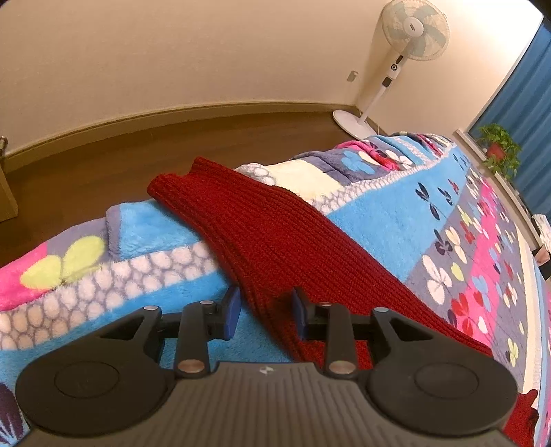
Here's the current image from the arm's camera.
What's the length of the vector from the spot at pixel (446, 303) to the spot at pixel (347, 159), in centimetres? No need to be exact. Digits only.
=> 24
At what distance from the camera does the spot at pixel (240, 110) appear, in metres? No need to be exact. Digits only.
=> 1.23
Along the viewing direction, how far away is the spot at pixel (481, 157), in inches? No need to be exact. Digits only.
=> 48
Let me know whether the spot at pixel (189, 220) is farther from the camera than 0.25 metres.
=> No.
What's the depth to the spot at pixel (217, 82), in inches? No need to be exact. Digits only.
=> 40
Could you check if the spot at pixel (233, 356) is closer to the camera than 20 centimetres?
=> Yes.
